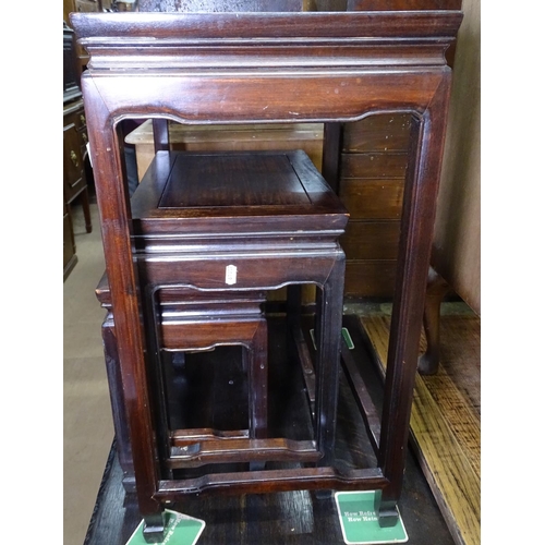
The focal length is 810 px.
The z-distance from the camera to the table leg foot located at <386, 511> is 118.0 cm.
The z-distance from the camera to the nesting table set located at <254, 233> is 105.8 cm.
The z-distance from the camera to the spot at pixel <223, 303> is 115.9 cm.
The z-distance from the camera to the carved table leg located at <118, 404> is 119.2 cm.
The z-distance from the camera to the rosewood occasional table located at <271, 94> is 93.7 cm.
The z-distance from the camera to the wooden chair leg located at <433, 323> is 139.9 cm.
